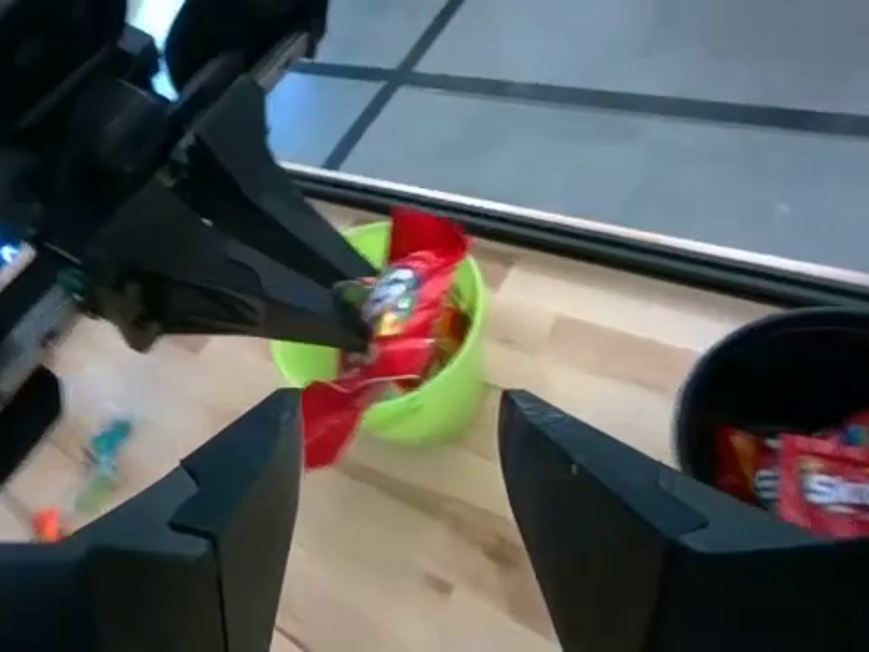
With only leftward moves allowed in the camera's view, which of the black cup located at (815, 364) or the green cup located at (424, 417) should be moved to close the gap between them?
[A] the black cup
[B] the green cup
A
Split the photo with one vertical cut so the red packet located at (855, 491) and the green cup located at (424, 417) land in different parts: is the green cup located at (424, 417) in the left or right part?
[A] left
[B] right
A
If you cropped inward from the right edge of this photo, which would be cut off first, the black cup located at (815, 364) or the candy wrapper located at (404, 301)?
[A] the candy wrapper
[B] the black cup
B
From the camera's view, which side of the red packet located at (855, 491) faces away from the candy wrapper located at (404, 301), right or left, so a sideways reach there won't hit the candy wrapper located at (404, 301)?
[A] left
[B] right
B
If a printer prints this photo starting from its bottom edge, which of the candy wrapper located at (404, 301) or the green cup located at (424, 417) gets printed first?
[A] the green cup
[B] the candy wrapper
A
